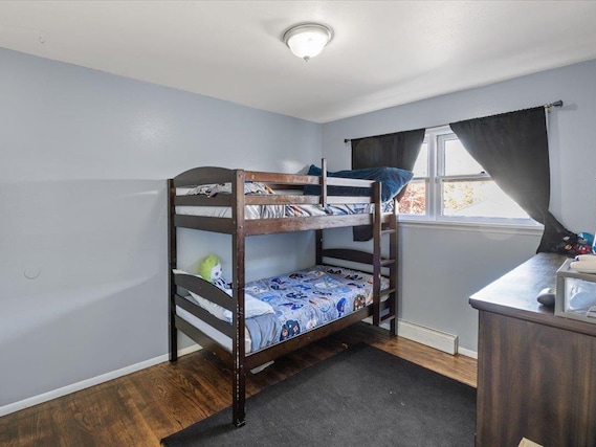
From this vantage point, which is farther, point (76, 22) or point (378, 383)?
point (378, 383)

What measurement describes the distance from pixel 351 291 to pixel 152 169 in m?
2.02

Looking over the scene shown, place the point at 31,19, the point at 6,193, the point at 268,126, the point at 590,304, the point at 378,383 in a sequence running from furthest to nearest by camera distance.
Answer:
the point at 268,126 > the point at 378,383 > the point at 6,193 > the point at 31,19 > the point at 590,304

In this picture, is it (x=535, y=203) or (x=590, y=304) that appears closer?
(x=590, y=304)

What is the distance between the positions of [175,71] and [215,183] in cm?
97

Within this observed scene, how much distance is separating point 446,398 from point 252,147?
8.94 ft

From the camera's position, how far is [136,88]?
2466mm

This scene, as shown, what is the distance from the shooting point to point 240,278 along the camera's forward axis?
6.30ft

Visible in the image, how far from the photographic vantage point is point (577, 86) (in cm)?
235

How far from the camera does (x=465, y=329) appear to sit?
9.49 feet

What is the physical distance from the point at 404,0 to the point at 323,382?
246cm

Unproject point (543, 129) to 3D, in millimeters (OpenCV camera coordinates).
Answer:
(1837, -709, 2455)

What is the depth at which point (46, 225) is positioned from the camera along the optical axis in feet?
6.85

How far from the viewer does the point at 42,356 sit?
6.86ft

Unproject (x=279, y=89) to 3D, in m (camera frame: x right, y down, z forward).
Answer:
(-0.17, -1.17, 2.75)

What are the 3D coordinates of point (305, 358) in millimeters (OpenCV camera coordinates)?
(59, 1186, 2775)

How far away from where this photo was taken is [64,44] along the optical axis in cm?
189

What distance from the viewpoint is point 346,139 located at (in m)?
3.75

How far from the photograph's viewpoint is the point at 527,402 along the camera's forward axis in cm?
114

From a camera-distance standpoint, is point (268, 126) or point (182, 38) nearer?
point (182, 38)

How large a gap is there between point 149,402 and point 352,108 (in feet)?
10.4

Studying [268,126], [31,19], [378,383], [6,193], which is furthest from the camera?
[268,126]

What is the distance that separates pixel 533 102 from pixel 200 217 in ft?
8.80
